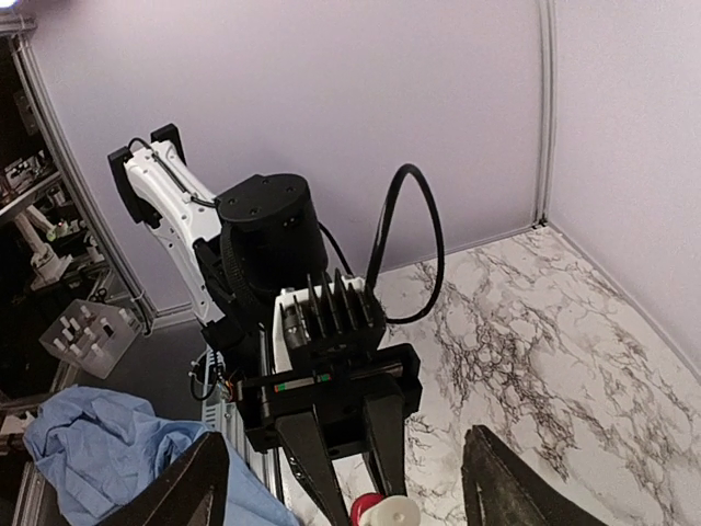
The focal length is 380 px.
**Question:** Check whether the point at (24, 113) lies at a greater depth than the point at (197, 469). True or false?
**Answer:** true

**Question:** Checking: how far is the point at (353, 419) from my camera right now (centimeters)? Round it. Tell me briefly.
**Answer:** Approximately 19 cm.

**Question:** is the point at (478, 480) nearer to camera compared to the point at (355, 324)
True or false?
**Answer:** true

